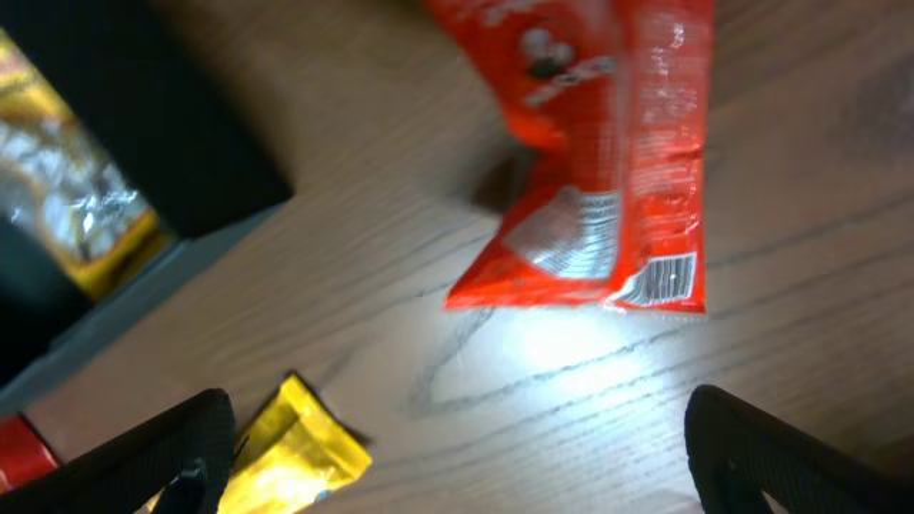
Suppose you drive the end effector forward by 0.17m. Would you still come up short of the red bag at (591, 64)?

no

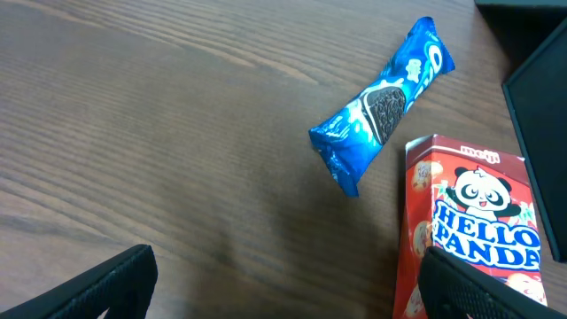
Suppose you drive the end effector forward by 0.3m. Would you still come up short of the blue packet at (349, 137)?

no

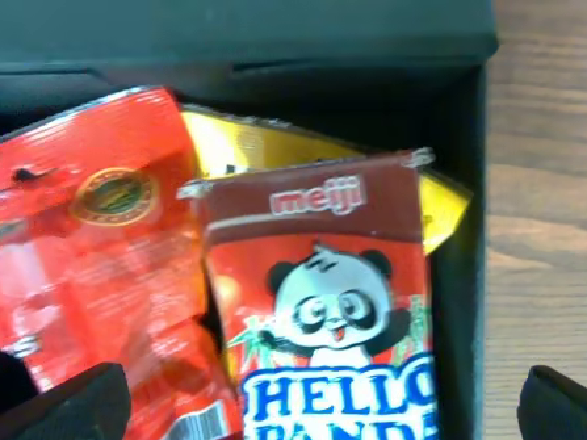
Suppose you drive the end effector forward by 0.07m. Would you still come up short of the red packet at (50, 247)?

no

